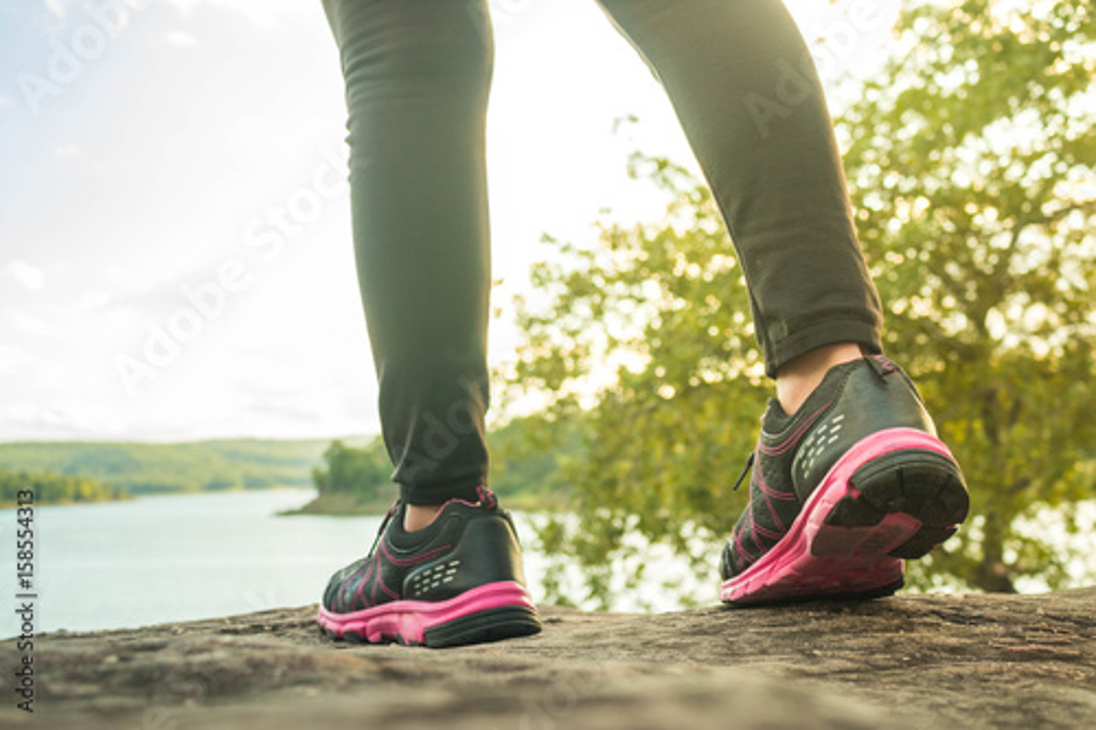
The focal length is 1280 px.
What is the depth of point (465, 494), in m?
1.052
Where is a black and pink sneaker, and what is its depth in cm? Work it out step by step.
Position in the image: (842, 492)
Endpoints: (746, 603), (919, 395)
Size in pixels = √((919 - 746)² + (603 - 395)²) = 271 px
Physical size ≈ 19.5 cm
Distance from the camera = focal length × physical size / size in pixels = 1280 × 19.5 / 271 = 92.1 cm
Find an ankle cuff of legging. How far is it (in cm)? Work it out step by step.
Position in the image: (820, 340)
Endpoints: (766, 356), (877, 327)
Size in pixels = √((877 - 766)² + (356 - 327)²) = 115 px
Physical size ≈ 8.5 cm
Distance from the camera = focal length × physical size / size in pixels = 1280 × 8.5 / 115 = 94.6 cm
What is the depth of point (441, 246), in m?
1.037
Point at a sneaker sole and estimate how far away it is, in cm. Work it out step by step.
Position in the image: (862, 525)
Endpoints: (735, 603), (954, 459)
Size in pixels = √((954 - 735)² + (603 - 459)²) = 262 px
Physical size ≈ 18.6 cm
Distance from the camera = focal length × physical size / size in pixels = 1280 × 18.6 / 262 = 90.9 cm
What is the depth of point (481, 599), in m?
0.999
